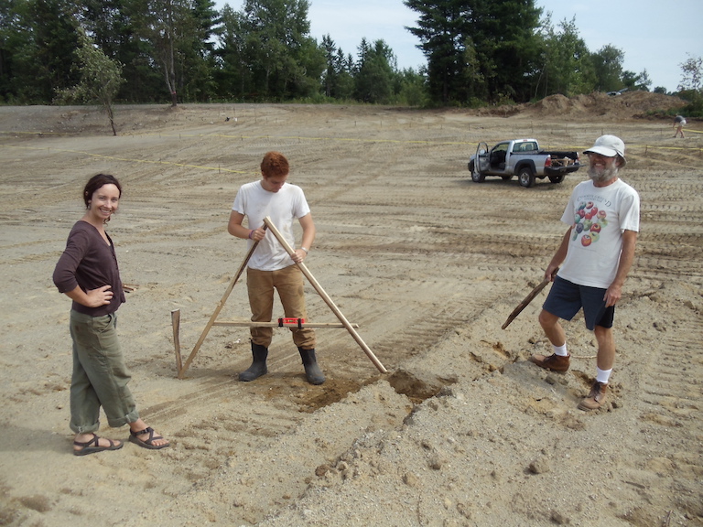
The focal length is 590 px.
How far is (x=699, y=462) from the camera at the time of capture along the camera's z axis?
3.77 meters

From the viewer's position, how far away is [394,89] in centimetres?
7281

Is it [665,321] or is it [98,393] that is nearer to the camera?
[98,393]

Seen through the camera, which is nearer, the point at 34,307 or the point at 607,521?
the point at 607,521

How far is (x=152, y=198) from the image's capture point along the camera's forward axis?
1745 cm

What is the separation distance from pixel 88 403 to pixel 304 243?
2084mm

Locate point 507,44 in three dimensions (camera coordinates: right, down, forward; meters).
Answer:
(9.90, -13.91, 37.72)

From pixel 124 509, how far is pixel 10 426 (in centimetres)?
166

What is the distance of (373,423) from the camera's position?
4.55 metres

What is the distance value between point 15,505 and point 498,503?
290 cm

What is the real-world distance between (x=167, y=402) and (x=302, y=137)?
22.5 m

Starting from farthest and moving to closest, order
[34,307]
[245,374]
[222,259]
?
[222,259] > [34,307] > [245,374]

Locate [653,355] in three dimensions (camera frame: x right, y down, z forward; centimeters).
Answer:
(281, 86, 554)

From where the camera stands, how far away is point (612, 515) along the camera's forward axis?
329 cm

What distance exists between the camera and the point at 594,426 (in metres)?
4.24

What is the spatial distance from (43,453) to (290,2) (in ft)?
190

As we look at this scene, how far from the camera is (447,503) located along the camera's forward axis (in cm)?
335

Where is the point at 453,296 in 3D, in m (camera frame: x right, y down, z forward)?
(1.39, 0.46, 8.12)

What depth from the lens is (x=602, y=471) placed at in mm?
3678

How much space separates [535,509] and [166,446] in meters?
2.59

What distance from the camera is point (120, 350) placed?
4.10 m

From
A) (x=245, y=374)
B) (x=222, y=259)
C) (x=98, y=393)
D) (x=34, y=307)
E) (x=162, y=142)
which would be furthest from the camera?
(x=162, y=142)

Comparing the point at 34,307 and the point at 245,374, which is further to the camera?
the point at 34,307
